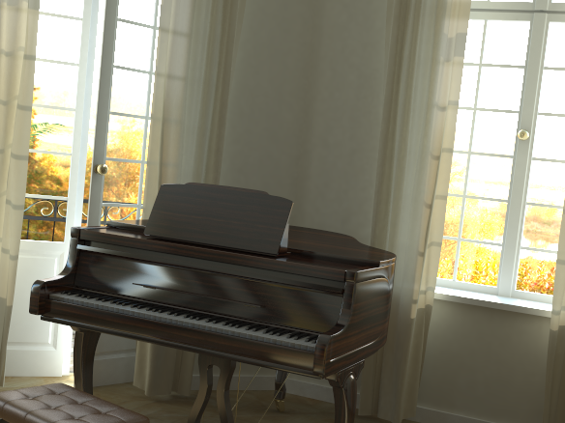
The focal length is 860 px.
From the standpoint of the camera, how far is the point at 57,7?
5.57 m

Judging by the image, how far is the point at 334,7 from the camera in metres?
5.73

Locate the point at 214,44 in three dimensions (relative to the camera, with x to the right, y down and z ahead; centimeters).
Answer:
(-42, -104, 541)

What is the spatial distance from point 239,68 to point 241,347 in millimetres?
2560

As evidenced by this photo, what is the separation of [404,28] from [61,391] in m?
3.11

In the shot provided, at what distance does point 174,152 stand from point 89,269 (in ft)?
4.43

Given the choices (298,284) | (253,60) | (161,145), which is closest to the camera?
(298,284)

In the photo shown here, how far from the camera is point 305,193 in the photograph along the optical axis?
5.84 m

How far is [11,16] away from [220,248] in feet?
6.82

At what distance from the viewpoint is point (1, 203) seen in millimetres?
5179

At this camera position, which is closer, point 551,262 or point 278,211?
point 278,211

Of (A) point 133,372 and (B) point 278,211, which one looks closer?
(B) point 278,211

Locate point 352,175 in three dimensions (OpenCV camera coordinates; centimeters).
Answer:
(47, -24, 568)

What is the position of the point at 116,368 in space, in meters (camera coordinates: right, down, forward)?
(-1.10, 1.04, 5.69)

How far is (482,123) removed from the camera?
5.62 metres

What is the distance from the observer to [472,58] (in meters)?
5.65

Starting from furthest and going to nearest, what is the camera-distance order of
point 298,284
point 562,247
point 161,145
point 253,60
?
point 253,60, point 161,145, point 562,247, point 298,284

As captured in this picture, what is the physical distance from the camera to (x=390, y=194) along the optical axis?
214 inches

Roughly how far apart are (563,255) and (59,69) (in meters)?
3.35

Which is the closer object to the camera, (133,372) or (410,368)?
(410,368)

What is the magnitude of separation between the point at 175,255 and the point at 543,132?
2.69 m

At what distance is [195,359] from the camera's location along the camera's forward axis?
5738 mm

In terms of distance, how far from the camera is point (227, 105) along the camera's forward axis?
543cm
